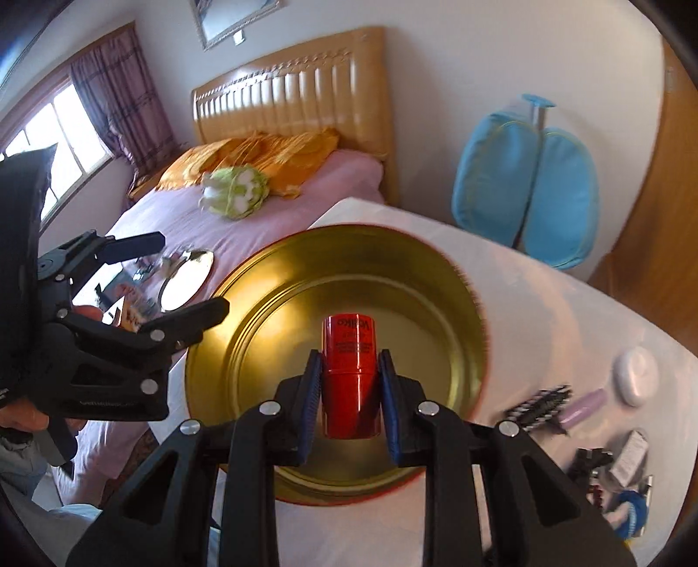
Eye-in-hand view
The hairbrush near (541, 403): less than 8 cm from camera?
No
Which is closer to where the photo was taken from, pixel (479, 135) or the small red box near (350, 384)?
The small red box near (350, 384)
I'd like the distance from the camera to the gold lid near (185, 283). In centimeters, please.
Approx. 76.4 cm
Estimate how far from the lens pixel (480, 202) is. In centimeters, please.
Approx. 63.4 cm
For this image, determine the depth of pixel (183, 342). In centimeters, please.
Approx. 10.7 cm
depth check: pixel (290, 504) beyond pixel (292, 176)?
No
Compute the norm of the vector from the small red box near (350, 384) to the hairbrush near (541, 403). In centimeters, please.
Approx. 20.6 cm
By how much does the camera's distance to pixel (172, 126) exceed its distance to pixel (353, 104) in centimeters?
Approx. 118.6 cm
